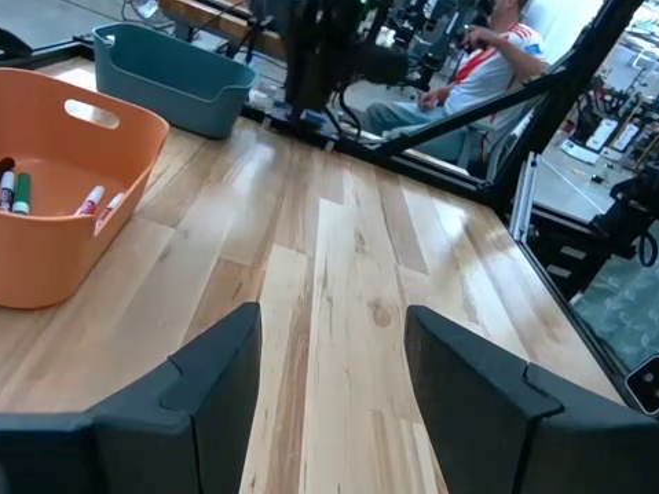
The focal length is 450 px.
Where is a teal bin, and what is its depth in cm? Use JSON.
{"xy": [153, 59], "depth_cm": 69.0}
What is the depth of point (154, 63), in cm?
69.5
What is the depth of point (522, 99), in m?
0.70
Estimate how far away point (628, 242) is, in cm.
80.5
